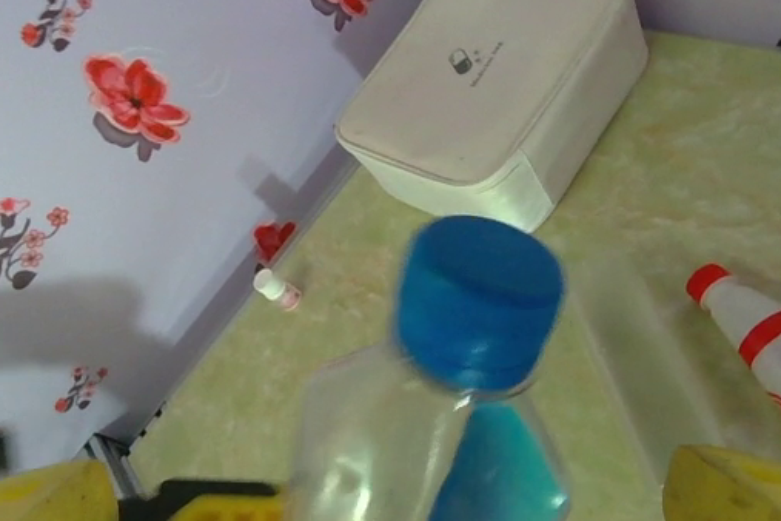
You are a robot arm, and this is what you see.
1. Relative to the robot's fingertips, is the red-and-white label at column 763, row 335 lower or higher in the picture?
In the picture, the red-and-white label at column 763, row 335 appears higher than the robot's fingertips.
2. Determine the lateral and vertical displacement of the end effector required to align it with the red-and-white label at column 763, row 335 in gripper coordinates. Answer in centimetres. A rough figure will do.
Shift 24 centimetres right and 14 centimetres down.
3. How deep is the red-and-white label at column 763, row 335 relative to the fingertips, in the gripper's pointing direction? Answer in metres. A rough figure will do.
That'd be 0.25 metres.
